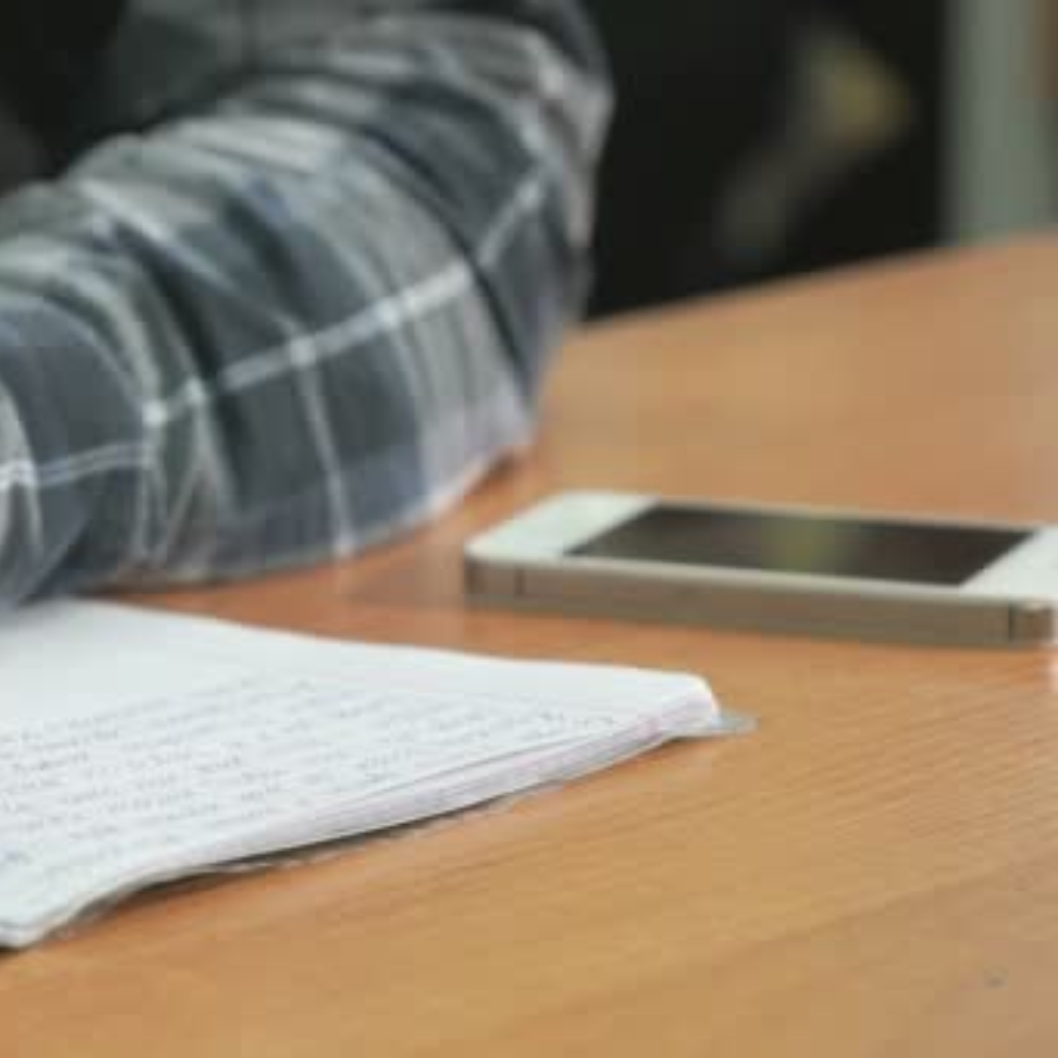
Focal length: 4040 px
The notebook page at (94, 753) lies at roughly 597 millimetres from the camera.
The camera's distance to the spot at pixel (190, 245) comes out to 772 millimetres.
The black phone screen appears at a camera distance of 709 millimetres.
From the lens, the spot at pixel (125, 564) is about 725 millimetres away.
The notebook page at (94, 753) and the black phone screen at (805, 546) sit about 170 millimetres from each other.
